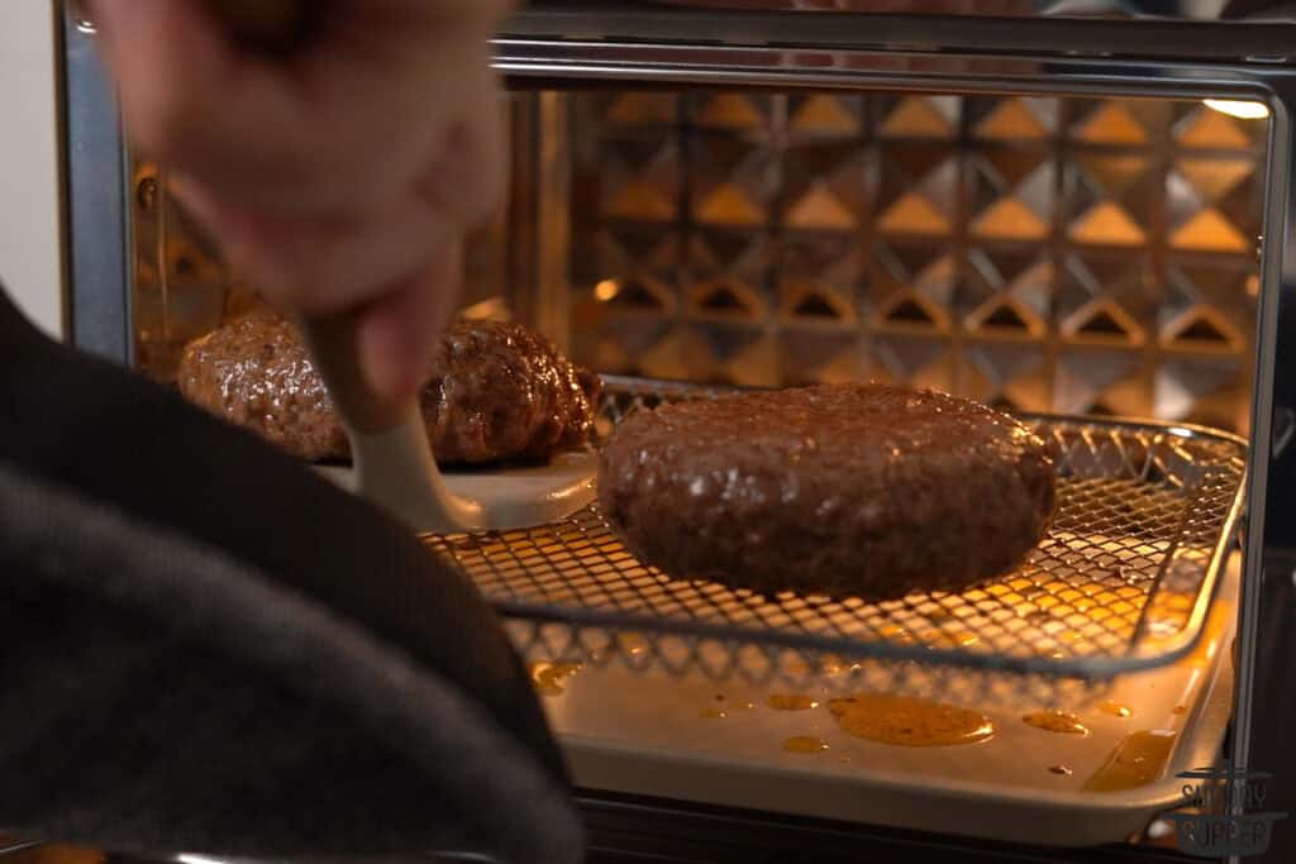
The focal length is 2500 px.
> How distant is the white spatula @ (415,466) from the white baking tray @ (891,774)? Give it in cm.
13.5
